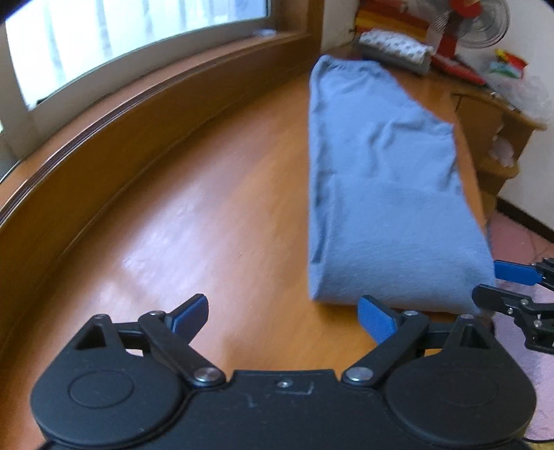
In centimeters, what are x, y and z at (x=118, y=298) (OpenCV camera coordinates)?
(-14.6, 5.9, 19.4)

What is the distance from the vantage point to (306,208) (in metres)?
0.259

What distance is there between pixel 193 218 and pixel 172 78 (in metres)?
0.199

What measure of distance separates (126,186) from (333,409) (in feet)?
1.078

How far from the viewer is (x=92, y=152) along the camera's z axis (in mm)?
208

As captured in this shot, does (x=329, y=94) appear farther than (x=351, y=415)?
Yes

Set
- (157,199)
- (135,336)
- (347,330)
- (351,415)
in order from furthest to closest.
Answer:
(157,199), (347,330), (135,336), (351,415)

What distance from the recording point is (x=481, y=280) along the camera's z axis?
0.156m

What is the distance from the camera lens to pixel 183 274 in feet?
0.694

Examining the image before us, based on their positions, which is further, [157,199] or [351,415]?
[157,199]

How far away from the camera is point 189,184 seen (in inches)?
11.23

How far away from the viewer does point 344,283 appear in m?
0.170

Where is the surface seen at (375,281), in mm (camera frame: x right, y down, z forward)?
(64, 33, 169)

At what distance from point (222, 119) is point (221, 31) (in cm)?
23.9

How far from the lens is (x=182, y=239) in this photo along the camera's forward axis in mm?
235

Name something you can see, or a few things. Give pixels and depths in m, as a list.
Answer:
- wooden table [194, 222]: 0.249 m

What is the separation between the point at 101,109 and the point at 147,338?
0.289m

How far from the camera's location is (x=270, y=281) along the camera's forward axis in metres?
0.208
